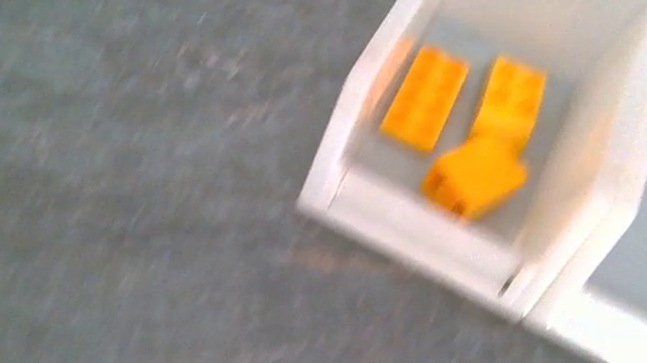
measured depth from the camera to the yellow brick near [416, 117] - 29.6 centimeters.
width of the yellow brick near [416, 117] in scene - 3.1 centimeters.
